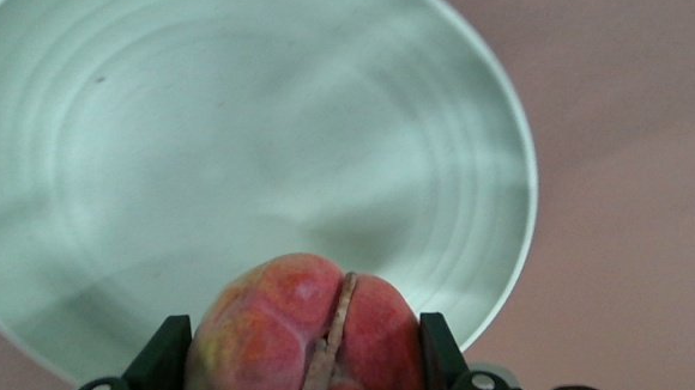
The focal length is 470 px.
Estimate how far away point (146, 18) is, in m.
0.156
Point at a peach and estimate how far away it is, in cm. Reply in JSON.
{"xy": [259, 355], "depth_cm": 11.9}
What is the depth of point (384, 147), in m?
0.183
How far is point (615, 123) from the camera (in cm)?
18.5
